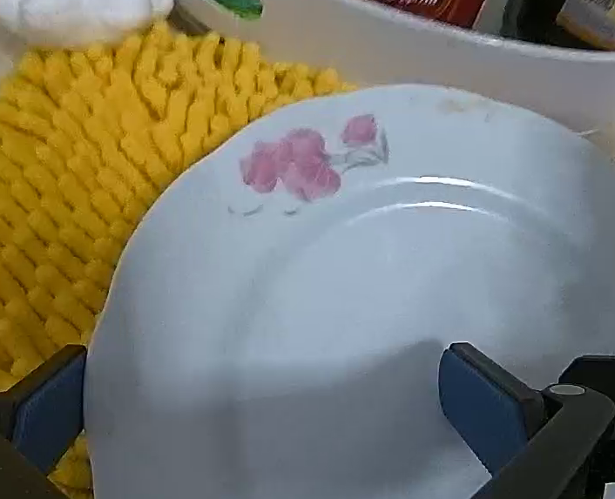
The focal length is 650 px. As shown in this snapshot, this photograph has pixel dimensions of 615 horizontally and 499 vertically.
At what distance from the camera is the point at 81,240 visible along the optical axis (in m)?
0.189

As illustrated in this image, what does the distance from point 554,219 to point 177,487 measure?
4.51 inches

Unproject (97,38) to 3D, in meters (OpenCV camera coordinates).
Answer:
(-0.075, -0.075, 0.216)

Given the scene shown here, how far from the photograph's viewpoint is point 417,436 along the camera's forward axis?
0.489ft

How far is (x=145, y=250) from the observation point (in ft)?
0.465

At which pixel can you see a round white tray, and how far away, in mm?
(416,43), 204 mm

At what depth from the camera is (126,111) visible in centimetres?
21.1

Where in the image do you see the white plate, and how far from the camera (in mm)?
[399, 305], 158 mm

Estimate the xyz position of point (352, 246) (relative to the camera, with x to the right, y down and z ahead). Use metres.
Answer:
(0.011, -0.001, 0.160)

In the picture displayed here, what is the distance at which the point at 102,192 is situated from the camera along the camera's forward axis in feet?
0.646

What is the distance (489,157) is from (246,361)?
0.081 m

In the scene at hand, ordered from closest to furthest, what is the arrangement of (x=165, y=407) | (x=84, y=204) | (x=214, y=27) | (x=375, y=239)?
(x=165, y=407) < (x=375, y=239) < (x=84, y=204) < (x=214, y=27)

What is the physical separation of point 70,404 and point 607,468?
0.099 metres

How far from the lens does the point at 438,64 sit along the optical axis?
8.24 inches

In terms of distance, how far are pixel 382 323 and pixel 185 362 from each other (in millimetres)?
48

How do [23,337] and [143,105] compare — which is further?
[143,105]

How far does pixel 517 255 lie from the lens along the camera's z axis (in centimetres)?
16.4

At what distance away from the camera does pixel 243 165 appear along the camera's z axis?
0.531 feet

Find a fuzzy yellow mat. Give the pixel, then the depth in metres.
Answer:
[33,209], 0.191 metres

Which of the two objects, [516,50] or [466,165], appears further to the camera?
[516,50]
